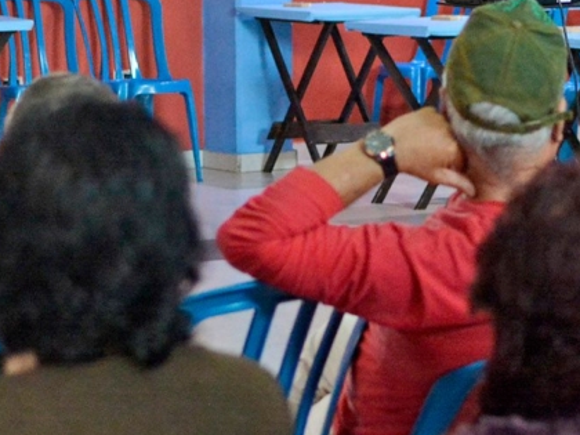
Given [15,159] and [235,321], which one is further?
[235,321]

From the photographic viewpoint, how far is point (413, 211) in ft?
23.7

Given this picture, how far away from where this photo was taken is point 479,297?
1.69 meters

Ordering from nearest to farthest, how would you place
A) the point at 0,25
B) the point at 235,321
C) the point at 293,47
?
the point at 235,321
the point at 0,25
the point at 293,47

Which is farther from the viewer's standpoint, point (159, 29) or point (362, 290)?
point (159, 29)

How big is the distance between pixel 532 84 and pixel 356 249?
12.4 inches

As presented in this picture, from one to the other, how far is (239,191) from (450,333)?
17.9ft

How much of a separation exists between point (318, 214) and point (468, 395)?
290mm

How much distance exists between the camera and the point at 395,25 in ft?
24.1

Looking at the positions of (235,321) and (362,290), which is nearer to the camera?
(362,290)

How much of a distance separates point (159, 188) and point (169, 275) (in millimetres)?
76

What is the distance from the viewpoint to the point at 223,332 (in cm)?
501

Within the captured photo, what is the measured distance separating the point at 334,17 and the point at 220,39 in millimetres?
826

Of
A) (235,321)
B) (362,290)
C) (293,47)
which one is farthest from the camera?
(293,47)

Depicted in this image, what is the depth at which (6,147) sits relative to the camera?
1.67m

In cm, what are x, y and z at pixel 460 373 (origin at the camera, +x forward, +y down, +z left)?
(221, 18, -20)

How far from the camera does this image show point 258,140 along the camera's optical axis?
8384 mm

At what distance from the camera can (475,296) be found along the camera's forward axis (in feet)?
5.56

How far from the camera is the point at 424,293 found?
2.23 m

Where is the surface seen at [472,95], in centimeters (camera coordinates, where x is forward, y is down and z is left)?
(237, -15, -23)

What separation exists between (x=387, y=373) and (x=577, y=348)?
78cm

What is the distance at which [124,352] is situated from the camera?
1.59 metres

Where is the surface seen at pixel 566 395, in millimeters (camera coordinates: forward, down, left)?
(1612, 152, -235)
